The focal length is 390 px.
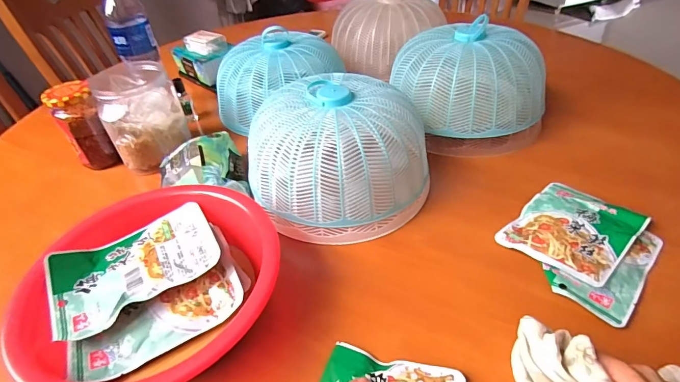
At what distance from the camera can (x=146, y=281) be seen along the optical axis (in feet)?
1.164

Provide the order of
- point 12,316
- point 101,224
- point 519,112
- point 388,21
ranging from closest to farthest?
point 12,316, point 101,224, point 519,112, point 388,21

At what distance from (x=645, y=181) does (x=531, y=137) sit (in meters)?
0.145

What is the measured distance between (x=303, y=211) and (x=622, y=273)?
13.28 inches

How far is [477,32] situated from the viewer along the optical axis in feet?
1.828

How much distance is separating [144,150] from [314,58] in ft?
0.984

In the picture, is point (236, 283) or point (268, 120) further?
point (268, 120)

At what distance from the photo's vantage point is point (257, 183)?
1.588 ft

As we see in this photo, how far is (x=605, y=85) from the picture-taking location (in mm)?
617

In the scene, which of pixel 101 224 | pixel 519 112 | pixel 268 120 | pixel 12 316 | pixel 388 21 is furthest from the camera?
pixel 388 21

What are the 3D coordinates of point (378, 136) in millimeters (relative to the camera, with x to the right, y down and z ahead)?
(44, -61, 437)

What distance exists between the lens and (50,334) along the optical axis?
33.4 cm

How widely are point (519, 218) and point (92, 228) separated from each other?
0.473 meters

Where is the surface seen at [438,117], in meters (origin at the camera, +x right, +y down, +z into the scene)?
(0.138, -0.104, 0.549)

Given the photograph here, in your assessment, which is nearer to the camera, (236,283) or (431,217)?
(236,283)

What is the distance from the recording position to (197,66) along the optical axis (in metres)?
0.783

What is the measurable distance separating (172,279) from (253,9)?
2.486 meters

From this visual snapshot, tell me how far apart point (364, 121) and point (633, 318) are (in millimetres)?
326

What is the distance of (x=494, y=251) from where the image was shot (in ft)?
1.403

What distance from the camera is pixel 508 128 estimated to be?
0.543 metres

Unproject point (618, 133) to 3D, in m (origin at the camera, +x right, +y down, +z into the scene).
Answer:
(0.386, -0.079, 0.541)

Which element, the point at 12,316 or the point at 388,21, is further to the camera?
the point at 388,21

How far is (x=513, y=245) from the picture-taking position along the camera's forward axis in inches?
16.85
